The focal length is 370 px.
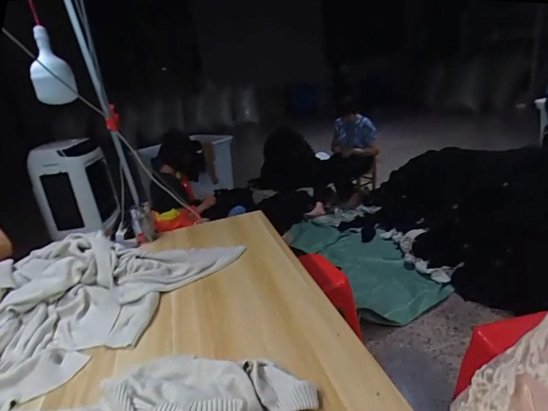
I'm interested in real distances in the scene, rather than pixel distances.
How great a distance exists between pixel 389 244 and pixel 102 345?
2.12 metres

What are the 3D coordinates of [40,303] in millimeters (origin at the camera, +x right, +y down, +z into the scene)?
(-662, 278, 1051)

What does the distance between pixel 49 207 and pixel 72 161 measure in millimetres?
326

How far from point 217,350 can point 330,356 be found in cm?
26.3

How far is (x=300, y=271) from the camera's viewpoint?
1134 millimetres

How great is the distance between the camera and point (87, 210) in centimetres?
242.0

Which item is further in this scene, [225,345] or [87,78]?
[87,78]

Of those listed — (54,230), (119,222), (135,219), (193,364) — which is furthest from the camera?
(54,230)

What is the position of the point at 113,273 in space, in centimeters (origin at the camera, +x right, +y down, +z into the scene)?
(-49.7, 21.1, 114.4)

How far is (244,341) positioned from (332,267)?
76.8 cm

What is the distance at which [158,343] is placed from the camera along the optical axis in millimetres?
905

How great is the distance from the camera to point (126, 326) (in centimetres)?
99.1

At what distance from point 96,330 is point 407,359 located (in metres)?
1.31

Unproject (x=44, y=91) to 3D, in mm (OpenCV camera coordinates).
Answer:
(-739, -365, 1191)

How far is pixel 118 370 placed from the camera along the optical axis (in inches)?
33.29

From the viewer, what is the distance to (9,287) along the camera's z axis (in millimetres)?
1215

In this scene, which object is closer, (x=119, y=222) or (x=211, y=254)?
(x=211, y=254)

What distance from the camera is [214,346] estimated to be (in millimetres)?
871

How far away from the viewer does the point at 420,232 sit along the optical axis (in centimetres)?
244.1

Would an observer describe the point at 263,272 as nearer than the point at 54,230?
Yes

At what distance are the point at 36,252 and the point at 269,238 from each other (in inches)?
33.66

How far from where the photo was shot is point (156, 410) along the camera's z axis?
0.63 m

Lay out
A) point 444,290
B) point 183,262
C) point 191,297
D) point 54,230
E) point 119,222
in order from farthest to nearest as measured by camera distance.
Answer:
point 54,230, point 444,290, point 119,222, point 183,262, point 191,297
